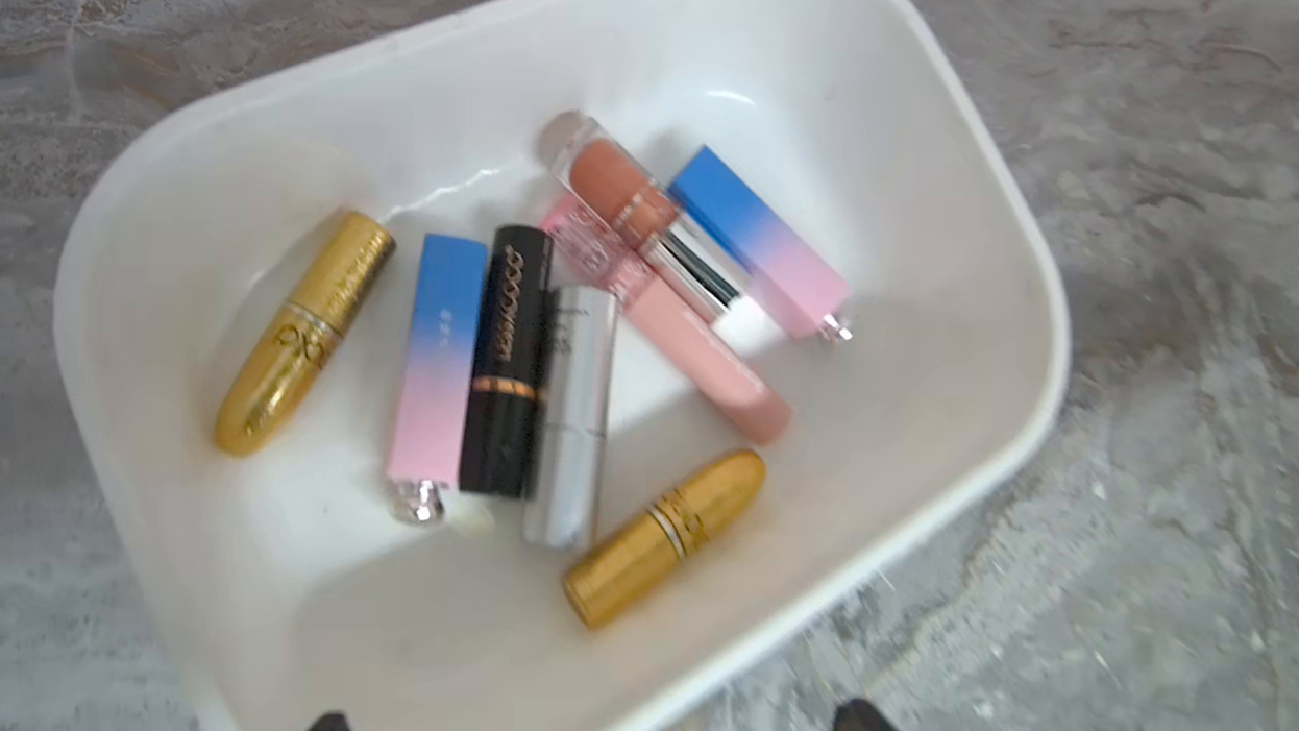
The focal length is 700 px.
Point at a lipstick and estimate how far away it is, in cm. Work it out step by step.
Position in the image: (687, 341)
Endpoints: (553, 210), (781, 433)
Span in the image = sqrt((781 - 553)**2 + (433 - 210)**2) = 319 px
True span ~ 10.5 cm
Distance from the camera = focal length * true span / span in the image = 700 * 10.5 / 319 = 23.0 cm
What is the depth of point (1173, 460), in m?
0.286
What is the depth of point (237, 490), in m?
0.204
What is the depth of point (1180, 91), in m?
0.335
